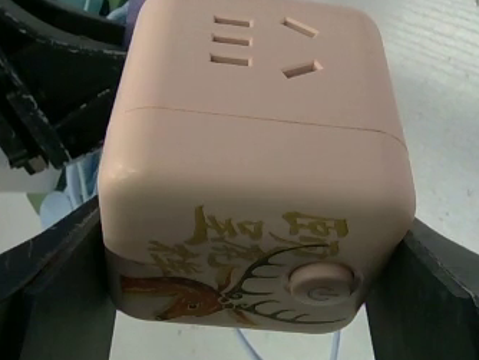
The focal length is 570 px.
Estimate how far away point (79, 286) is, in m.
0.105
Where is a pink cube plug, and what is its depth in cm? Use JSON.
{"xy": [258, 141], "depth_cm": 10.1}
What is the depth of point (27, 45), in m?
0.251
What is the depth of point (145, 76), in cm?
10.8
